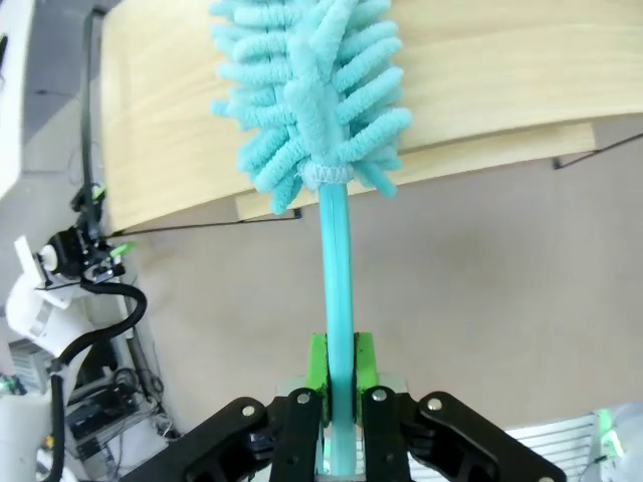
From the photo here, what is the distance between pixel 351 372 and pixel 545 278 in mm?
420

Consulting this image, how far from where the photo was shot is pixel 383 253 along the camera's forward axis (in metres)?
0.527

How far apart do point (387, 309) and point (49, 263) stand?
0.519 meters

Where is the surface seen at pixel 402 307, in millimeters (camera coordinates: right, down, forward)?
(133, 82, 524)

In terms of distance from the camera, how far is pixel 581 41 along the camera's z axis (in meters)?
0.117

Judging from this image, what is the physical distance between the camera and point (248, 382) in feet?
2.252

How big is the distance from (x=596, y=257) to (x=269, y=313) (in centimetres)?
52.7

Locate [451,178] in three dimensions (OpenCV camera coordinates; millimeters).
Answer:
(189, -100, 467)

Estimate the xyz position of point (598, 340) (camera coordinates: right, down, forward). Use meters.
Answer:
(0.397, 0.124, 0.388)

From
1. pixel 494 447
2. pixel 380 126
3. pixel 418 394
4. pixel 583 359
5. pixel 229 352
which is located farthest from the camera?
pixel 229 352

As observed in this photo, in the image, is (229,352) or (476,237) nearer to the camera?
(476,237)

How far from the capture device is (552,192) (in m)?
0.404

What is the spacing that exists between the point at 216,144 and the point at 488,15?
0.174 m

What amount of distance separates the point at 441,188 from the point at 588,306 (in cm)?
26.7

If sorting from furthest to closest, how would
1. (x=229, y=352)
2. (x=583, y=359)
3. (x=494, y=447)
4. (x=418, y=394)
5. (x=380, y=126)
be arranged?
(x=229, y=352), (x=418, y=394), (x=583, y=359), (x=380, y=126), (x=494, y=447)

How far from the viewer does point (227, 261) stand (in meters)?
0.667

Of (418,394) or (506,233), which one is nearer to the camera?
(506,233)

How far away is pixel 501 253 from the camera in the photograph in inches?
17.59

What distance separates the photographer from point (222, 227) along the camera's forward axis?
662 mm

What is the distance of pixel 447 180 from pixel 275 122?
40.0 cm

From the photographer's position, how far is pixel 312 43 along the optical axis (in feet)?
0.376

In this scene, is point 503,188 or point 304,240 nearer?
point 503,188

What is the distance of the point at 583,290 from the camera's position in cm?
39.6
